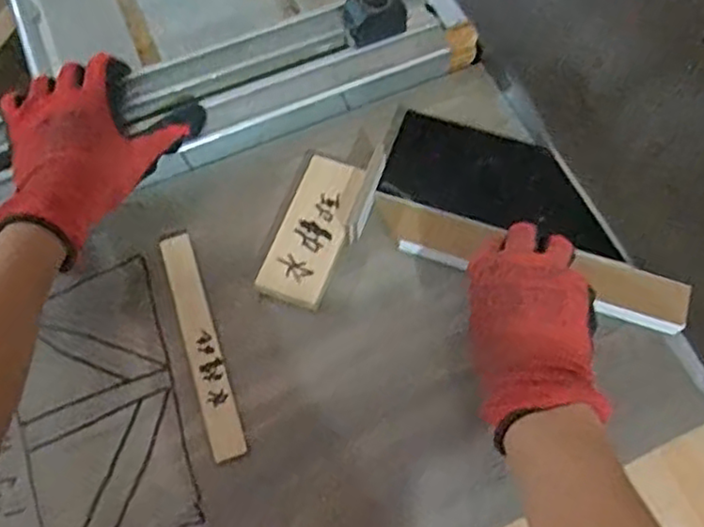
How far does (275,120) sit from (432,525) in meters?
0.343

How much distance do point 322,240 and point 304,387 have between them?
116mm

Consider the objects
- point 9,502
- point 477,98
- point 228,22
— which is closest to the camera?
point 9,502

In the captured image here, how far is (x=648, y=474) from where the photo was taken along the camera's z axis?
471 mm

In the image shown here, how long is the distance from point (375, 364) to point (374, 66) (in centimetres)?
25.9

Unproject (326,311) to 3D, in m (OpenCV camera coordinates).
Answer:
(-0.019, 0.037, 0.511)

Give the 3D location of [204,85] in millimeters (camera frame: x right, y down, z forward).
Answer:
(-123, -149, 556)

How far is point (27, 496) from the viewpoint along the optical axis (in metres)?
0.471

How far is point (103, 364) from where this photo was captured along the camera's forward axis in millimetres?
505

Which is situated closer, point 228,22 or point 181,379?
point 181,379

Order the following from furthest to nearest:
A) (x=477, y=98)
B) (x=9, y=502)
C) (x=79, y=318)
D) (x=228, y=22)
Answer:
(x=228, y=22) → (x=477, y=98) → (x=79, y=318) → (x=9, y=502)

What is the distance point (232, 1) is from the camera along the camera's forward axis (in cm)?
68.6

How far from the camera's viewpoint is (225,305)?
516mm

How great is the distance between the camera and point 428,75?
0.587 m

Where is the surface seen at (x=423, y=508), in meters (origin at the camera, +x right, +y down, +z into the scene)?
(0.049, 0.168, 0.461)

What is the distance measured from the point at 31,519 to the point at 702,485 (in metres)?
0.471

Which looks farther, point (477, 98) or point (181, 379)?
point (477, 98)

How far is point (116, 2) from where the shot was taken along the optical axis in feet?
2.258

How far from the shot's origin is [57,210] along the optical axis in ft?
1.518

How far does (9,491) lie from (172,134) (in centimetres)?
28.4

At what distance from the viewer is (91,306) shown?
52.2 centimetres
